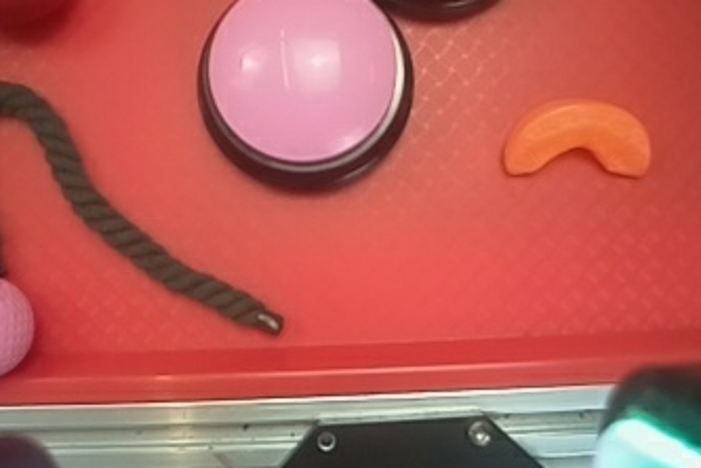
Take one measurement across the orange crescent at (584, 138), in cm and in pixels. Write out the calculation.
True size ~ 5.9 cm
Edges: (508, 137), (649, 139)
Apparent size = sqrt((649 - 508)**2 + (139 - 137)**2) = 141 px
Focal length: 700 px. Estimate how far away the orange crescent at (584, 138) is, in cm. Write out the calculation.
Distance = focal length * true size / apparent size = 700 * 5.9 / 141 = 29.3 cm
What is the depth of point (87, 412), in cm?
28.5
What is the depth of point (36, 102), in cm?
28.9
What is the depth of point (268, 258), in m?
0.291
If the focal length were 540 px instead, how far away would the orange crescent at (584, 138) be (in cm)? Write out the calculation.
Distance = focal length * true size / apparent size = 540 * 5.9 / 141 = 22.6 cm
